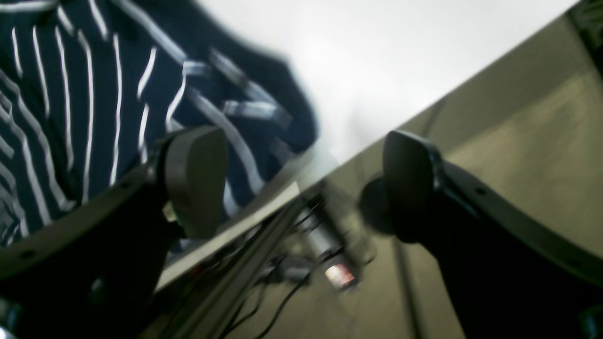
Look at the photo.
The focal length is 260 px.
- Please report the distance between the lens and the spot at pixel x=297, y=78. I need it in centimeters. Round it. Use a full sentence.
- The spot at pixel x=297, y=78 appears at a camera distance of 19 centimeters.
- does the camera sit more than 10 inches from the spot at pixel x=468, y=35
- no
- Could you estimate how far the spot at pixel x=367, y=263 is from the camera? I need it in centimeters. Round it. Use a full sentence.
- The spot at pixel x=367, y=263 has a depth from the camera of 101 centimeters.
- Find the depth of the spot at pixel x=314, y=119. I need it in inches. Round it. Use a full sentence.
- The spot at pixel x=314, y=119 has a depth from the camera of 7 inches.
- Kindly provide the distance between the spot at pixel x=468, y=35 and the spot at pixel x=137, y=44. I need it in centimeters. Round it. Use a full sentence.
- The actual distance between the spot at pixel x=468, y=35 and the spot at pixel x=137, y=44 is close to 24 centimeters.
